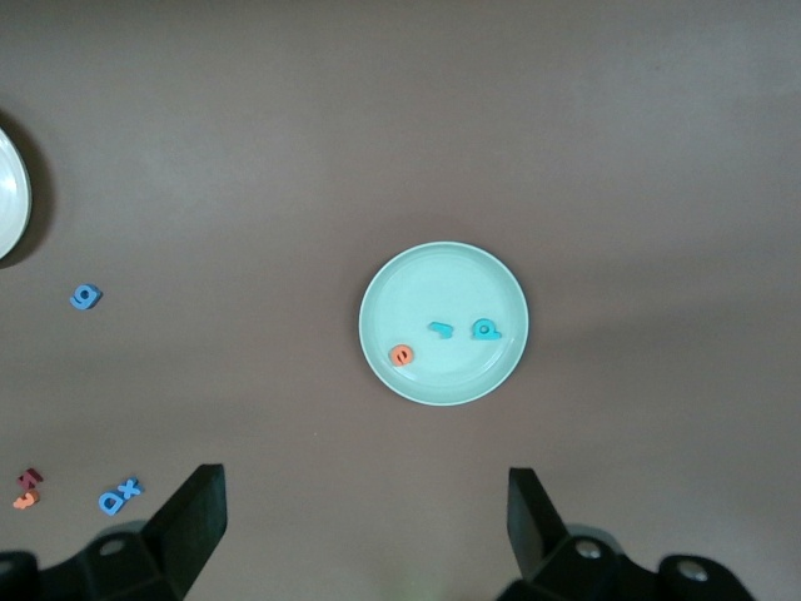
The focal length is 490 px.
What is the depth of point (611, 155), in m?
0.55
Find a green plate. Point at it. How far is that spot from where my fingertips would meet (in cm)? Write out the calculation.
Where the fingertips would meet: at (371, 478), depth ≈ 16.4 cm
Green plate: at (443, 316), depth ≈ 58.7 cm
Forward = object depth - fingertip depth = 58.7 - 16.4 = 42.3 cm
Right of the fingertips ≈ 5.9 cm
Down from the fingertips ≈ -4.3 cm
Distance = √(forward² + right² + down²) = √(42.3² + 5.9² + (-4.3)²) = 42.9 cm
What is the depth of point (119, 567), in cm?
9.9
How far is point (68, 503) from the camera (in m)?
0.66
